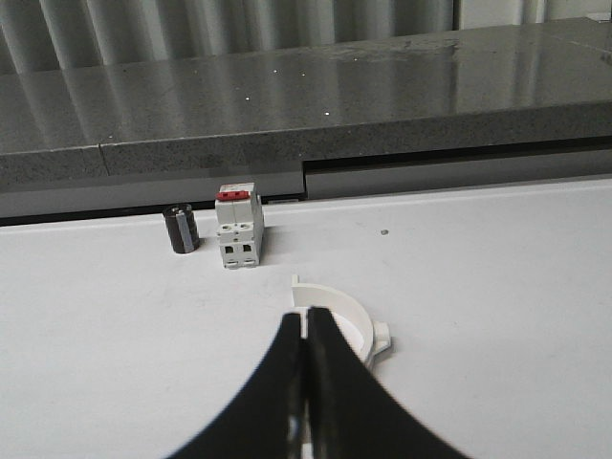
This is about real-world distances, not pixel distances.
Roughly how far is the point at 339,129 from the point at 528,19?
78.4cm

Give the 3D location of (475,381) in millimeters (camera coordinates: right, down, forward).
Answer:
(116, 109, 318)

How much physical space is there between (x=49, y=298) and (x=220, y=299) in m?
0.170

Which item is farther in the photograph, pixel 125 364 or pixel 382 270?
pixel 382 270

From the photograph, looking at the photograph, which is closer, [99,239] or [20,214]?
[99,239]

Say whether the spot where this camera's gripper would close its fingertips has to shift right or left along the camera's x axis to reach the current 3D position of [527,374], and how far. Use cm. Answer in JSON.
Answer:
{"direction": "right", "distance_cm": 14.8}

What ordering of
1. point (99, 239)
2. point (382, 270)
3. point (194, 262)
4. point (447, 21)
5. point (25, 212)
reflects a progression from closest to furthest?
point (382, 270) → point (194, 262) → point (99, 239) → point (25, 212) → point (447, 21)

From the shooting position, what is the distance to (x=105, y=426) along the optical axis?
0.317m

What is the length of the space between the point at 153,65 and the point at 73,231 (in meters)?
0.585

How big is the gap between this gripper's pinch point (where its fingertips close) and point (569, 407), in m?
0.254

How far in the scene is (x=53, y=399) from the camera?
0.342 m

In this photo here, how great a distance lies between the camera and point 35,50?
1.108m

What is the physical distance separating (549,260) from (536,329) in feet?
0.319

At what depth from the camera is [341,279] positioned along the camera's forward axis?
432 millimetres

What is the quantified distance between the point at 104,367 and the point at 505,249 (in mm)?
365

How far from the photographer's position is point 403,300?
398 mm

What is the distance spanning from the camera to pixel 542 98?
0.545 m

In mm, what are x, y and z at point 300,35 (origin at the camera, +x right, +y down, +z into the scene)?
(-5, -416, 1079)

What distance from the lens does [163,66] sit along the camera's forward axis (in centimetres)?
101.0

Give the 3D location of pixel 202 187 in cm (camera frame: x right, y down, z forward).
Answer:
(-12.4, -3.8, 58.2)

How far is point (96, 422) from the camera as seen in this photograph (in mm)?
321

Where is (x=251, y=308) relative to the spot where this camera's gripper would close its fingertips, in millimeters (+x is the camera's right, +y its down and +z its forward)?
(-47, 46, 293)

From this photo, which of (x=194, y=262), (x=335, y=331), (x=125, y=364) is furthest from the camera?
(x=194, y=262)

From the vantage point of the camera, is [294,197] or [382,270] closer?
[382,270]

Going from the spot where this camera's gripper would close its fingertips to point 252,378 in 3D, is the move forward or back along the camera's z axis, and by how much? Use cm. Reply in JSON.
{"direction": "back", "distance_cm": 3.3}

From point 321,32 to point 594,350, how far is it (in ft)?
2.964

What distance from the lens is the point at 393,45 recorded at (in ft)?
3.169
